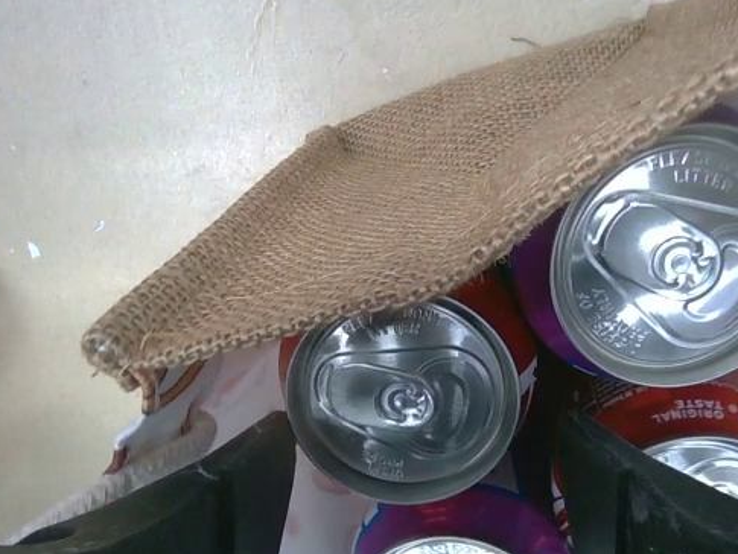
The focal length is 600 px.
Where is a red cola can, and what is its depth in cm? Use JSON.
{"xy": [410, 397], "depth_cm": 13.4}
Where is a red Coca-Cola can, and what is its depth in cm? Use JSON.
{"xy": [711, 429], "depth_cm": 13.8}
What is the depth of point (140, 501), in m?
0.091
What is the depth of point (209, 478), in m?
0.100
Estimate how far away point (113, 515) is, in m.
0.085
